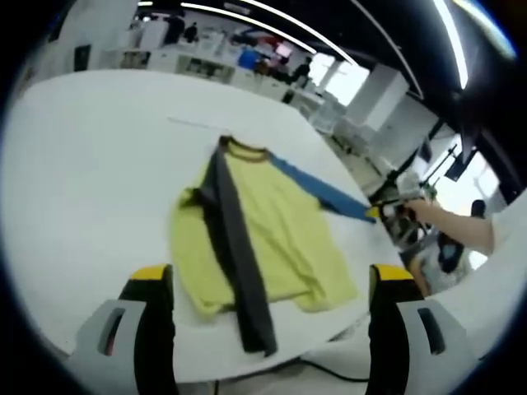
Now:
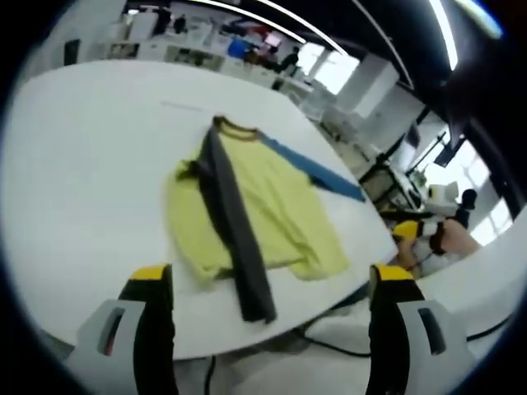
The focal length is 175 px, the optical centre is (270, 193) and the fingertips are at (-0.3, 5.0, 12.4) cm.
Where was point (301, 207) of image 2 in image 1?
[309, 235]
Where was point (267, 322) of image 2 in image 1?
[267, 355]
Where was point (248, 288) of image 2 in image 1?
[249, 320]
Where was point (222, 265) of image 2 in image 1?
[224, 301]
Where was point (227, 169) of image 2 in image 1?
[232, 195]
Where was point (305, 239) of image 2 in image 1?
[311, 271]
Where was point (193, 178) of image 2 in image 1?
[197, 207]
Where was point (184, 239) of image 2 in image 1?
[185, 272]
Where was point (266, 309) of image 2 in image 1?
[267, 341]
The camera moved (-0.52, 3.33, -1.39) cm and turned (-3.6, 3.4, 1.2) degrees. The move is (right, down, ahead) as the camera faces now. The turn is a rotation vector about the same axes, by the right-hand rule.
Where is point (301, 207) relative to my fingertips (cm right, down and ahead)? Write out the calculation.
Match in image 1: (309, 235)
Lens distortion: too large to triangulate
Estimated depth ≈ 37.7 cm
Right of the camera ≈ 6.8 cm
Down from the camera ≈ 3.2 cm
From the fingertips = (right, down, depth) - fingertips = (6.8, 3.2, 37.7) - (-0.3, 5.0, 12.4) = (7.1, -1.8, 25.3) cm
If I closed now, would that point be between the fingertips? no
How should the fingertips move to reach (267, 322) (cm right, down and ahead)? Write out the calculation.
Match in image 1: (267, 355)
Lens distortion: too large to triangulate
Estimated depth ≈ 17.2 cm
Right of the camera ≈ -0.4 cm
Down from the camera ≈ 16.0 cm
From the fingertips = (right, down, depth) - fingertips = (-0.4, 16.0, 17.2) - (-0.3, 5.0, 12.4) = (-0.1, 11.0, 4.8) cm
If I closed now, would that point be between the fingertips? no
